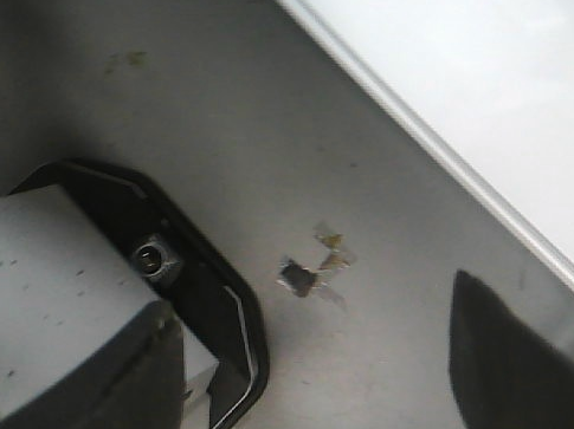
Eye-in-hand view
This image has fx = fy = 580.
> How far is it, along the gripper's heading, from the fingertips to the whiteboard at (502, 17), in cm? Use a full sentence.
The forward distance from the fingertips along the gripper's axis to the whiteboard at (502, 17) is 24.9 centimeters.
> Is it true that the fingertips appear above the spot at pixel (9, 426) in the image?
Yes.
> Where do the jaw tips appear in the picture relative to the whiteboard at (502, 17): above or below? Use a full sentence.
The jaw tips appear below the whiteboard at (502, 17) in the picture.
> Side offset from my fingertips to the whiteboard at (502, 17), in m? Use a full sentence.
The side offset from the fingertips to the whiteboard at (502, 17) works out to 0.105 meters right.
